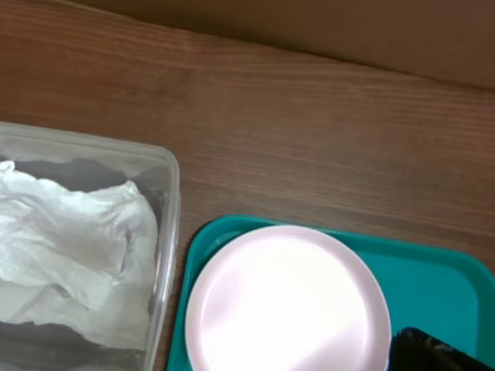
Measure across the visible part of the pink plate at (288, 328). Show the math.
Actual span ≈ 18.7 cm
Edge pixels: (186, 325), (390, 325)
Span in pixels = 390 − 186 = 204 px
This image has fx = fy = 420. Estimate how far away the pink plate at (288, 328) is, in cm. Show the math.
Distance from the camera = focal length × actual span / span in pixels = 420 × 18.7 / 204 = 38.5 cm
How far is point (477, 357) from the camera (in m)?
0.392
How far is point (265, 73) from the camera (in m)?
0.446
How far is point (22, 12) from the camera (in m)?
0.452
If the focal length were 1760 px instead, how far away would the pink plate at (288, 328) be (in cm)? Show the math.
Distance from the camera = focal length × actual span / span in pixels = 1760 × 18.7 / 204 = 161.3 cm
